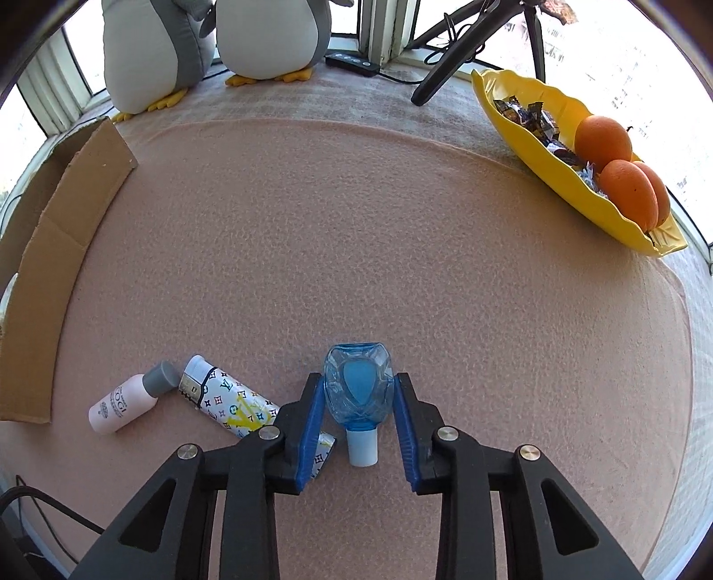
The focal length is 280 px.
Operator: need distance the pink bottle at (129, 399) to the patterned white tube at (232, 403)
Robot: 6.2 centimeters
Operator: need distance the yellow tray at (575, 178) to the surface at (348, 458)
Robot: 21.3 centimeters
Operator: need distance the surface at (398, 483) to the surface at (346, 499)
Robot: 2.7 centimeters
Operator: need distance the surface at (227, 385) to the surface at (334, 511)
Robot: 8.2 centimeters
